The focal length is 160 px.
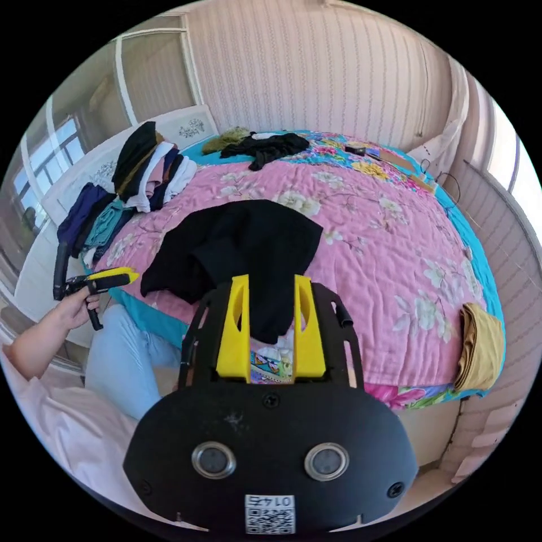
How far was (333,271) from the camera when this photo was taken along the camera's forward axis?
31.7 centimetres

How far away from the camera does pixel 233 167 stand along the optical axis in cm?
66.6

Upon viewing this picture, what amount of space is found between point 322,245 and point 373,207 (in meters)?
0.277

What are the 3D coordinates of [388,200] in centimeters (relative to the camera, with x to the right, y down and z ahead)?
(42.9, -28.2, 45.4)

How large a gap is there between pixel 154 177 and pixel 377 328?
2.734 ft

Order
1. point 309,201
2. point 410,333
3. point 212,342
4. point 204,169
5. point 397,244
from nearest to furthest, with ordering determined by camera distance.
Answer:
point 212,342 → point 410,333 → point 397,244 → point 309,201 → point 204,169

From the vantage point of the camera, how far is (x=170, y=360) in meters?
0.484

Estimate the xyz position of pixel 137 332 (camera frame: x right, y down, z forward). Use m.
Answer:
(-0.395, 0.161, 0.347)

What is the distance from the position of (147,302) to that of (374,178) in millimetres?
974

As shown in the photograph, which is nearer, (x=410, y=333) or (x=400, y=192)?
(x=410, y=333)

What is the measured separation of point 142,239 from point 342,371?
2.081 feet

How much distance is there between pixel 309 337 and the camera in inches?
2.83

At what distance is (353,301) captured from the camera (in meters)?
0.280

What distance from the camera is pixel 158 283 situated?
0.306 metres

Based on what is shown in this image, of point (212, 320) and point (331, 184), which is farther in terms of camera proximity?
point (331, 184)

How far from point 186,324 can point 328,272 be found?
12.68 inches

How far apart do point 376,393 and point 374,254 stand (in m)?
0.298

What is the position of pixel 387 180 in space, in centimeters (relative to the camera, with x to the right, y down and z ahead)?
(55.5, -46.1, 55.7)

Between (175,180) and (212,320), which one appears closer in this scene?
(212,320)

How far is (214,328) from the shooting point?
7.6cm

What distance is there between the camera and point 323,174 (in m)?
0.556

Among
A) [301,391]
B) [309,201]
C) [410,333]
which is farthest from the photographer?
[309,201]

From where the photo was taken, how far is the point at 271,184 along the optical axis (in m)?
0.535
